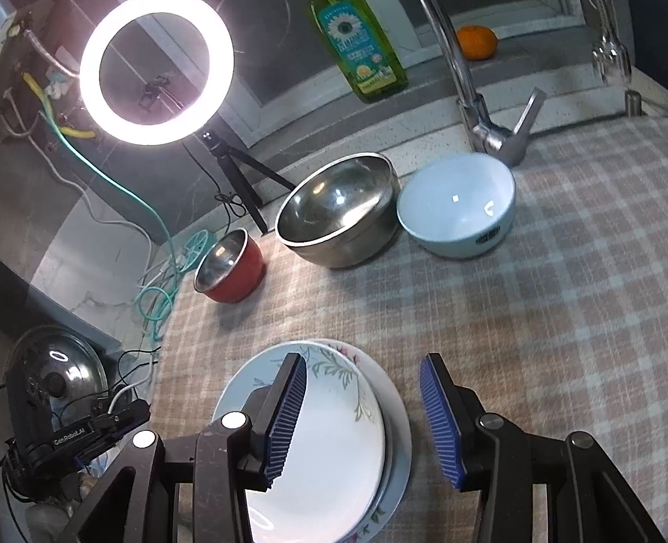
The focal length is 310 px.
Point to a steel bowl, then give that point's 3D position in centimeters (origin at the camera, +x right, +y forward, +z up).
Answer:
(335, 212), at (0.1, 37.1, 7.1)

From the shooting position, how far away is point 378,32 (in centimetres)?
36.1

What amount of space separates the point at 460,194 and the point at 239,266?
27.5cm

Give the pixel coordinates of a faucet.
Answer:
(462, 80)

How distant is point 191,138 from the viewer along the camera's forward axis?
0.52 metres

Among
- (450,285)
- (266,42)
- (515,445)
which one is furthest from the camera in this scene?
(266,42)

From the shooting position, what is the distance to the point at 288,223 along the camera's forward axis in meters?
0.36

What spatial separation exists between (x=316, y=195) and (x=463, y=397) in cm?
33.0

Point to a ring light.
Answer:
(157, 67)

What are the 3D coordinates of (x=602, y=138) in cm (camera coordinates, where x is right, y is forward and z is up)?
(32.5, 25.1, 17.0)

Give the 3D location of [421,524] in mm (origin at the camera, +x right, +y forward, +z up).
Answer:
(61, 173, -193)

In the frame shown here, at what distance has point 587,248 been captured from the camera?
0.21 meters

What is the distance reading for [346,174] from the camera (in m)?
0.37

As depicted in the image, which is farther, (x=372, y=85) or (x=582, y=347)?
(x=372, y=85)

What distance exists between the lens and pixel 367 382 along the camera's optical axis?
0.21 meters

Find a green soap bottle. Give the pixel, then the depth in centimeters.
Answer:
[355, 39], 36.8 centimeters

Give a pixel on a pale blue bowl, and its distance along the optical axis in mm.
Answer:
(457,207), 280 mm

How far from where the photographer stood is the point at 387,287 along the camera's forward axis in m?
0.31

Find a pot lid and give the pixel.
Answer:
[56, 374]

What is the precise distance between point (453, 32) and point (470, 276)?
0.846 feet

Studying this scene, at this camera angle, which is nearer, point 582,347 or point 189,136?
point 582,347

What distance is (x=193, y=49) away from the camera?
467 millimetres

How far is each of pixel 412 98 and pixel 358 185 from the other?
223mm
